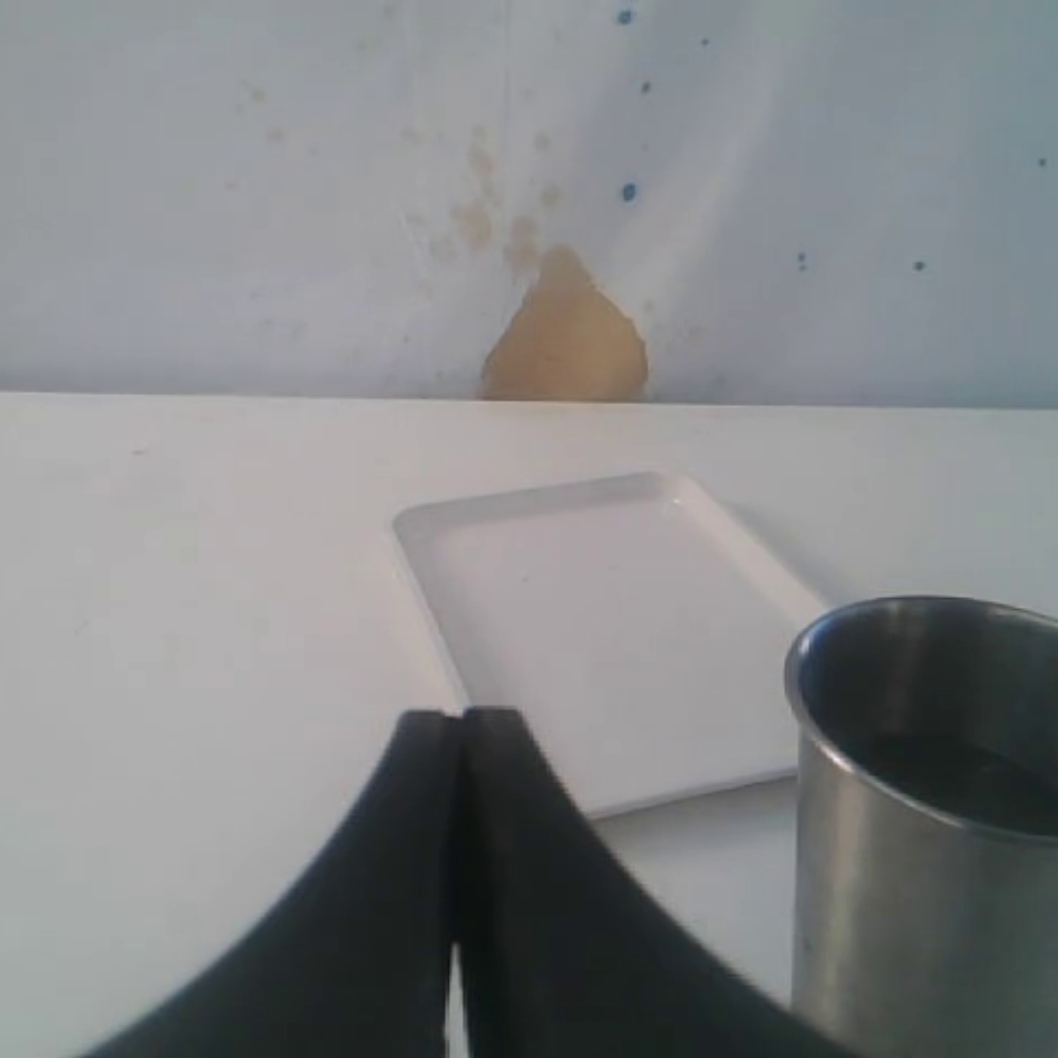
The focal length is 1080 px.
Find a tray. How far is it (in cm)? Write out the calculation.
Pixel: (611, 627)
Edge pixels: (455, 674), (823, 593)
Size in pixels = sqrt((823 - 455)^2 + (674 - 593)^2) = 377 px
Physical size ≈ 17.9 cm
Depth = focal length * physical size / size in pixels = 1080 * 17.9 / 377 = 51.3 cm
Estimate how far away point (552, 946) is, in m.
0.072
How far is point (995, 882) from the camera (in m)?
0.219
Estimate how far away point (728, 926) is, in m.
0.358
